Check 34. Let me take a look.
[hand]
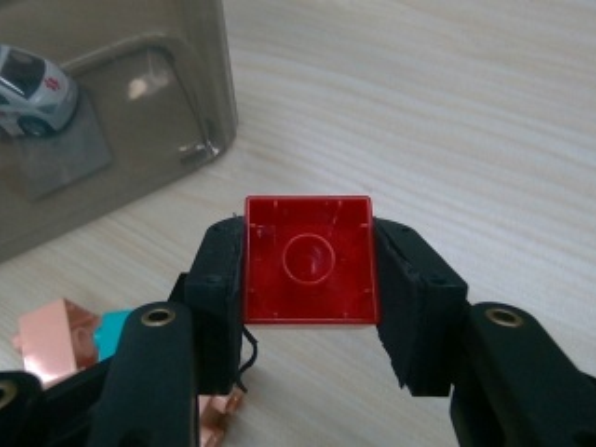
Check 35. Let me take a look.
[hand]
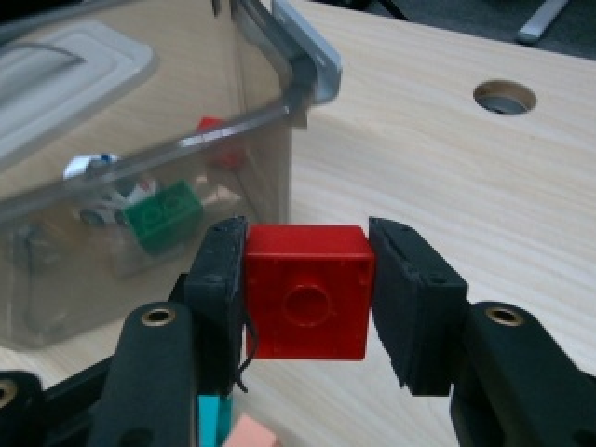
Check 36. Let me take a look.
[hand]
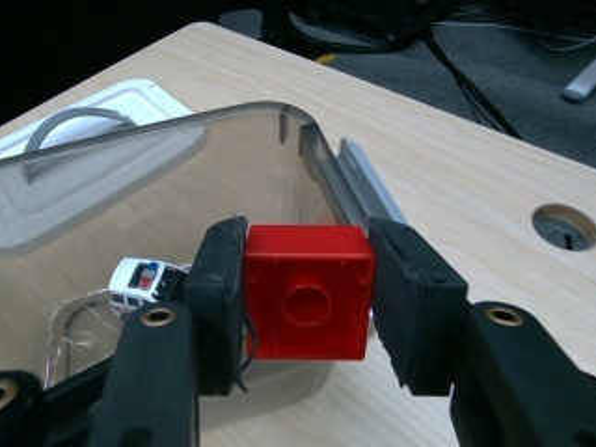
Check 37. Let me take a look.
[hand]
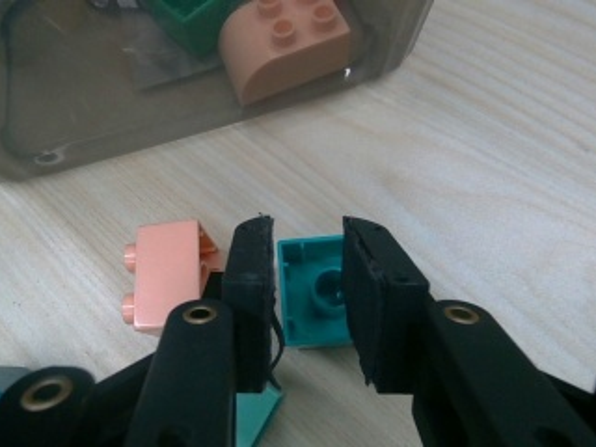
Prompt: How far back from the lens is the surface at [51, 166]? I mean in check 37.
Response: Roughly 164 mm.

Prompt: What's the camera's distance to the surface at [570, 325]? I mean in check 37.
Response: 137 mm or so.

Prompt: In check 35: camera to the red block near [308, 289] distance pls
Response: Roughly 94 mm from the viewpoint.

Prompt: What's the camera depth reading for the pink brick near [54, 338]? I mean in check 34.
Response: Roughly 149 mm.

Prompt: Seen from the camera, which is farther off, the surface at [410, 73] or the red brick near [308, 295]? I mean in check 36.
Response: It's the surface at [410, 73].

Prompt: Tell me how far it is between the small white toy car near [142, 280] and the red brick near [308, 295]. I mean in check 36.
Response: Estimated: 210 mm.

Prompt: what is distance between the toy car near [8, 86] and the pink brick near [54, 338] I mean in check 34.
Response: approx 144 mm

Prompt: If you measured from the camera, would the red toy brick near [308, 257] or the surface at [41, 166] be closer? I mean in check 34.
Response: The red toy brick near [308, 257], I think.

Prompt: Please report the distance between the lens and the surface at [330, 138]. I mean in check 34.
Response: 224 mm or so.

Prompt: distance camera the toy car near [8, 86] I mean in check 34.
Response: I'd estimate 206 mm.

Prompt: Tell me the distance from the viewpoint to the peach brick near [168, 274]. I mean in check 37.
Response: The camera is 115 mm from the peach brick near [168, 274].

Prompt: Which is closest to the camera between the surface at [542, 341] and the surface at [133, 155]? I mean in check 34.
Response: Pretty sure it's the surface at [542, 341].

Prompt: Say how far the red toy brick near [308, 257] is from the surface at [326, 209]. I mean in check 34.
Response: About 14 mm apart.

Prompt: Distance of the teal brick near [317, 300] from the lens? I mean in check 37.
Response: It's about 115 mm away.

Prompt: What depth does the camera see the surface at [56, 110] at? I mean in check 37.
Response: 174 mm or so.

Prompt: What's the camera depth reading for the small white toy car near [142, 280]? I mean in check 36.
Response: That's 273 mm.

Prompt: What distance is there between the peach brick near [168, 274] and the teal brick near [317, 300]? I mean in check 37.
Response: Just about 44 mm.

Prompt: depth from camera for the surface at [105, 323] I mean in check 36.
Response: Close to 299 mm.

